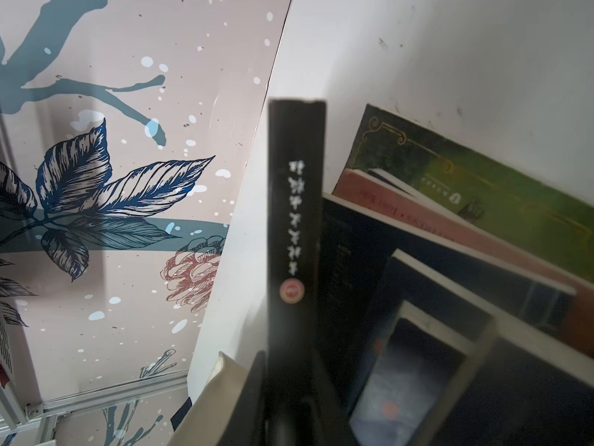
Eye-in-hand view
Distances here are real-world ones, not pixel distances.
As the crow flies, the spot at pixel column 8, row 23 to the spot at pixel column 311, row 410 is forty-six centimetres.
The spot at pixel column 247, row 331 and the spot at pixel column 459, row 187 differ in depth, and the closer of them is the spot at pixel column 459, row 187.
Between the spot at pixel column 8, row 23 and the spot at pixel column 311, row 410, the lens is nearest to the spot at pixel column 311, row 410.
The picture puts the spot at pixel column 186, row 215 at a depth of fifty centimetres.
